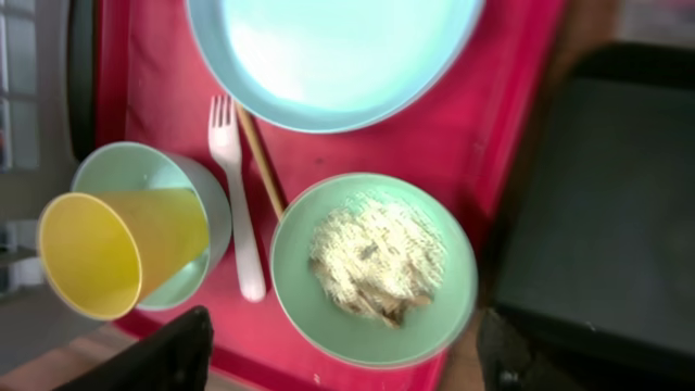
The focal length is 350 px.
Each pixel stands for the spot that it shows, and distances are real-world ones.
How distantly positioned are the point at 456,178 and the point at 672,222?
0.398 ft

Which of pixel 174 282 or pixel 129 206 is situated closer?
pixel 129 206

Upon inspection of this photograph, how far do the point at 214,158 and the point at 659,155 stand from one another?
0.278 meters

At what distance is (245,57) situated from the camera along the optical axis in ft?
0.796

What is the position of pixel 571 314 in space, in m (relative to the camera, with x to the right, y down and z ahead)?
(0.145, 0.076, 0.223)

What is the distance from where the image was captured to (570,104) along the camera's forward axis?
202mm

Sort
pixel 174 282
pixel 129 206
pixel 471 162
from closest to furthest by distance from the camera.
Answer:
pixel 129 206 → pixel 471 162 → pixel 174 282

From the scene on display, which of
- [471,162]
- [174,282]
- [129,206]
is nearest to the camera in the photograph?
[129,206]

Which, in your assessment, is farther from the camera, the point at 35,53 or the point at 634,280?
the point at 35,53

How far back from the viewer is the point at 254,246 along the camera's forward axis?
10.56 inches

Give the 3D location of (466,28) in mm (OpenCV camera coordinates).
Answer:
(66, -90, 190)

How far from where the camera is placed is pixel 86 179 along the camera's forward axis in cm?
24.7

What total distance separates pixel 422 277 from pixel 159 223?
16.7cm

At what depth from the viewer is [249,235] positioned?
266 mm

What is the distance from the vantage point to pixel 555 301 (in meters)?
0.224

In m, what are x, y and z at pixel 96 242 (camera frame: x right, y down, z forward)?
(-0.161, 0.031, 0.226)

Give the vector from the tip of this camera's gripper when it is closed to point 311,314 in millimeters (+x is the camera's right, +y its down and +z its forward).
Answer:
(-21, 42, 133)

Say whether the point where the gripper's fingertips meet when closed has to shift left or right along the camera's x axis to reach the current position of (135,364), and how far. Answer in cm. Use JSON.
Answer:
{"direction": "left", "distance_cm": 3.7}

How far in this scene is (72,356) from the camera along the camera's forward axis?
352mm

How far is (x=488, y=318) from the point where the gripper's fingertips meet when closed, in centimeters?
3.8

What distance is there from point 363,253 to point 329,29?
0.481 feet

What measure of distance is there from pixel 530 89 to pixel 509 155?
0.123ft

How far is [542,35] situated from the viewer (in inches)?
7.46

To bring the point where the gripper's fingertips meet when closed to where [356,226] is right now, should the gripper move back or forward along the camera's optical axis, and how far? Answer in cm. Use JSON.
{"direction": "forward", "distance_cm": 13.7}

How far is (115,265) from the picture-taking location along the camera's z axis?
234mm

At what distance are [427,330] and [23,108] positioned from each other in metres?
0.305

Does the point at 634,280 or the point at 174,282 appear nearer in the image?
the point at 634,280
